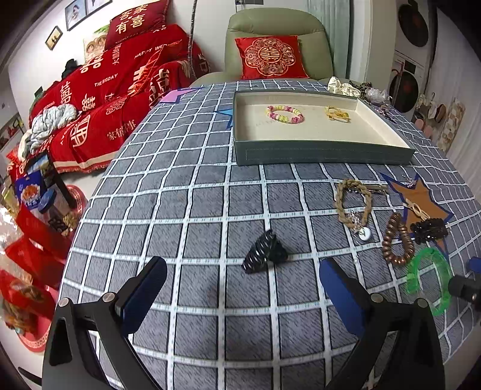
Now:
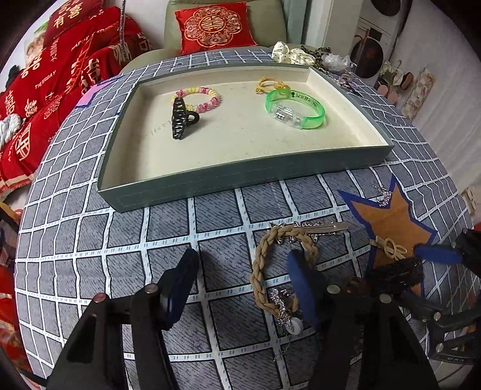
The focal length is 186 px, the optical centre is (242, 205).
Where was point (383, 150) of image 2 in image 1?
[407, 153]
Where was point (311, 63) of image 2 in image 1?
[357, 95]
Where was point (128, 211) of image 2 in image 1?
[245, 165]
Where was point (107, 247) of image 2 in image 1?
[230, 181]
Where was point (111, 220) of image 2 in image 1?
[230, 169]
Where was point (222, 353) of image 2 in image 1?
[319, 254]
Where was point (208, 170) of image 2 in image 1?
[310, 143]
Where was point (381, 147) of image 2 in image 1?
[406, 149]
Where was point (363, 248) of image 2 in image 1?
[399, 206]
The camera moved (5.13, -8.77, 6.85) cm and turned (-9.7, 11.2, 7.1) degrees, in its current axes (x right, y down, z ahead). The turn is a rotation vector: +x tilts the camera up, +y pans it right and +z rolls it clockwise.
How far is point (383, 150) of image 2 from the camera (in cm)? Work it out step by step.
Match in image 1: (407, 153)
Lens distortion: too large to triangulate
Depth by eye ~ 14.9 cm
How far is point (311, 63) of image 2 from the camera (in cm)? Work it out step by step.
Match in image 1: (357, 95)
Lens distortion: too large to triangulate
Depth by eye ~ 29.2 cm
